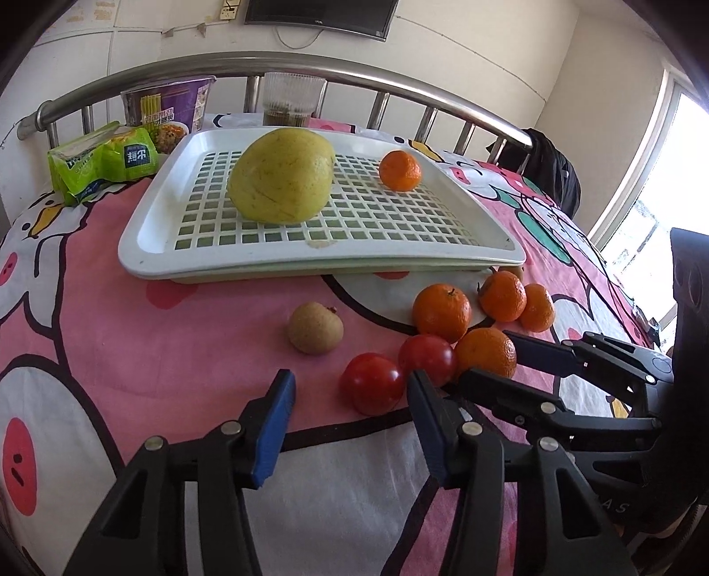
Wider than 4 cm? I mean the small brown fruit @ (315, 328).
No
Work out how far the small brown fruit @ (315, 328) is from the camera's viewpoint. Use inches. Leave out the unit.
5.1
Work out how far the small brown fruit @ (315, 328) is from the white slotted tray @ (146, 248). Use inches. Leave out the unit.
4.2
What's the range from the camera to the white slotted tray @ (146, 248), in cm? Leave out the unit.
11.9
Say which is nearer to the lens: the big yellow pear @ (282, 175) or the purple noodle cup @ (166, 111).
big yellow pear
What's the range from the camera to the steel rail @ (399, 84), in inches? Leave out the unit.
17.8
